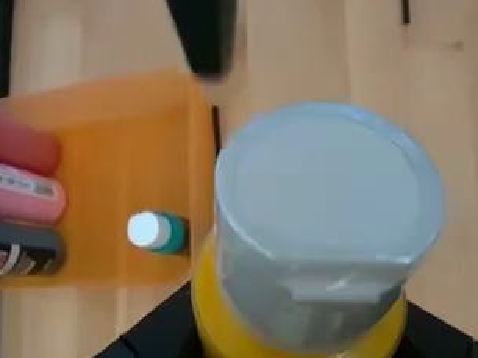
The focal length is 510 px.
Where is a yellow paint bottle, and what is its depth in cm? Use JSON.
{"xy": [328, 183], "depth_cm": 5.9}
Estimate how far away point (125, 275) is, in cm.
49.1
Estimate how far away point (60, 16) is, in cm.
57.0
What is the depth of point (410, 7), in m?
0.434
